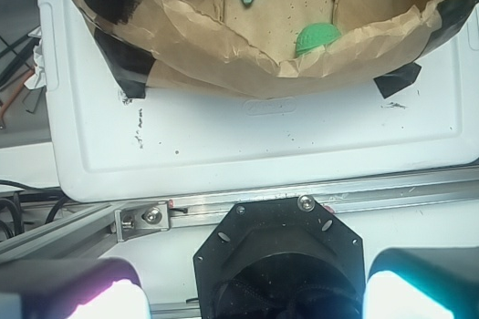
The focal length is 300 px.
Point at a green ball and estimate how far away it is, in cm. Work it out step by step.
Location: (317, 35)
Endpoints: (296, 43), (336, 27)
Apparent size = sqrt((336 - 296)^2 + (43 - 27)^2) = 43 px
True size: about 3.7 cm
Distance = focal length * true size / apparent size = 300 * 3.7 / 43 = 25.8 cm
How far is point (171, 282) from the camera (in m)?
0.30
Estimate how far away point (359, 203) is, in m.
0.29
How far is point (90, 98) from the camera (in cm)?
30.2
